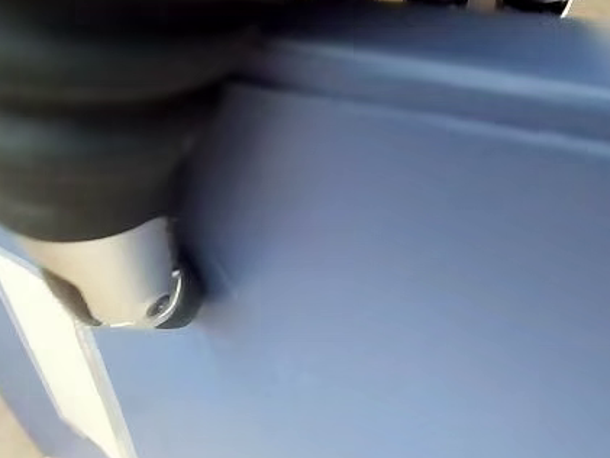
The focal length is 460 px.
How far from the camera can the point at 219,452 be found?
0.140m

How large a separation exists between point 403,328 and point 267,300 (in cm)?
3.3

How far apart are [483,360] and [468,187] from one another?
3.3 cm

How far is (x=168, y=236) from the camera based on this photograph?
93 mm

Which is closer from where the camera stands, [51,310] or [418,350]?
[418,350]

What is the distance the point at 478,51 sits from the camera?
6.1 centimetres

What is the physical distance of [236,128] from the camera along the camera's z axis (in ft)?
0.253

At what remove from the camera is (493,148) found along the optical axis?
2.55 inches

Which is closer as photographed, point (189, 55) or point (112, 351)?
point (189, 55)

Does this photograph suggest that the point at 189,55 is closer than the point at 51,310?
Yes

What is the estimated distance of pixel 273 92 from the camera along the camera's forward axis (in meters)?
0.071

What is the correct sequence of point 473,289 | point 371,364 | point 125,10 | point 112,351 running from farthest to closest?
point 112,351 > point 371,364 > point 473,289 > point 125,10

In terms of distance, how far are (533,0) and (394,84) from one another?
2.11 inches

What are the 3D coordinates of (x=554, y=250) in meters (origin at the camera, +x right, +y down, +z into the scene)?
(0.037, 0.003, 0.066)

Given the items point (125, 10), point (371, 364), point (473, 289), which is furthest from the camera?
point (371, 364)

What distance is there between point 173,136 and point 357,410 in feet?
0.245

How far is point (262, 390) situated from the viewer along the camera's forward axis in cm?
12.2

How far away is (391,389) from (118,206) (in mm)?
65

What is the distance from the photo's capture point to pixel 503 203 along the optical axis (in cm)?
6.8

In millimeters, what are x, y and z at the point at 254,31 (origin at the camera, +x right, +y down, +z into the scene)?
(-7, -29, 67)

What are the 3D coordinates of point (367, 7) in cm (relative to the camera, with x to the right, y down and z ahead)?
(1.0, -3.6, 7.4)

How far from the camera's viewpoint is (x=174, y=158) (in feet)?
0.247

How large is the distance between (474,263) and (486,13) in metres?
0.039
